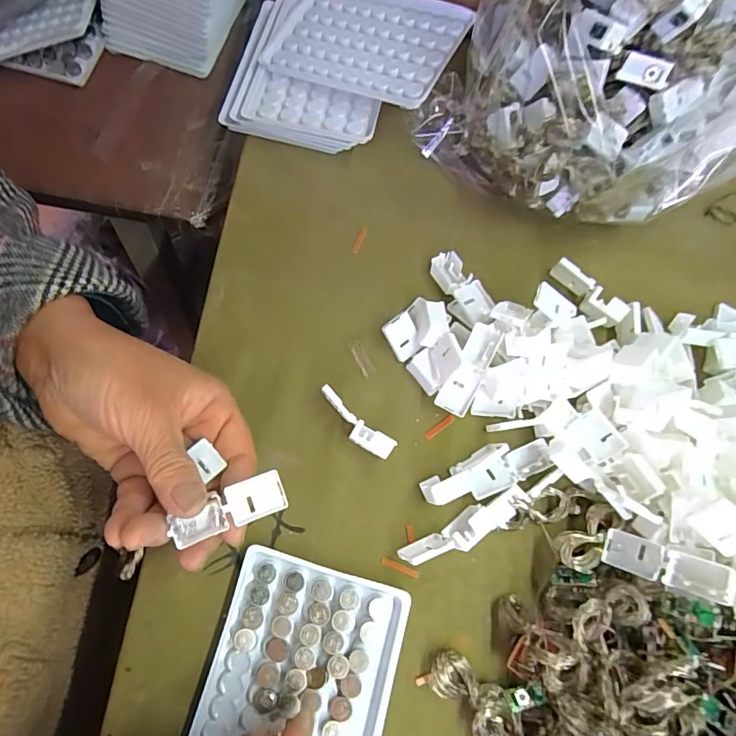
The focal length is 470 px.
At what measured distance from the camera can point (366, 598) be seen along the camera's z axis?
256 mm

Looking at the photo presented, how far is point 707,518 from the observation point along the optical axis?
241 millimetres

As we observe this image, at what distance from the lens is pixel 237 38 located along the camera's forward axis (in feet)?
1.430

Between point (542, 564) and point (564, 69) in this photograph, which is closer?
point (542, 564)

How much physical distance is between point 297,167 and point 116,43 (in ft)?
0.725

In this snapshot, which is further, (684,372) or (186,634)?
(684,372)

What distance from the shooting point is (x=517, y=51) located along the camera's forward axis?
12.88 inches

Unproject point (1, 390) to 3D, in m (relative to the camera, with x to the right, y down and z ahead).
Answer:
(-0.195, 0.012, 0.230)

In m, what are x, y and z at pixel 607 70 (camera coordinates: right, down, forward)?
(0.140, -0.176, 0.316)

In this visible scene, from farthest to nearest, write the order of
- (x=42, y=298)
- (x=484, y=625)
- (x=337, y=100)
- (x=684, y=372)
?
1. (x=337, y=100)
2. (x=684, y=372)
3. (x=484, y=625)
4. (x=42, y=298)

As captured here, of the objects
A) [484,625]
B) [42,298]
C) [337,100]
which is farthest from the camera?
[337,100]

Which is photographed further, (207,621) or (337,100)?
(337,100)

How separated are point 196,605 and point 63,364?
14.5cm

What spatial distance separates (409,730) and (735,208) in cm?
42.8

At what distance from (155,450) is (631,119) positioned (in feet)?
1.131

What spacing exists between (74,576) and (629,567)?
34.8cm

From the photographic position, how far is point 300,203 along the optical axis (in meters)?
0.343

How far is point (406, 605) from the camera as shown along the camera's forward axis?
0.253 m

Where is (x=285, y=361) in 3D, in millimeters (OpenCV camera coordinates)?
(-55, -3, 304)

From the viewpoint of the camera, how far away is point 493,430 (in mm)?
301

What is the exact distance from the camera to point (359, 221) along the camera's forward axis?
1.119 ft

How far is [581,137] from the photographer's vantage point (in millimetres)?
314

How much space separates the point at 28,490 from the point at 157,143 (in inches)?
11.28
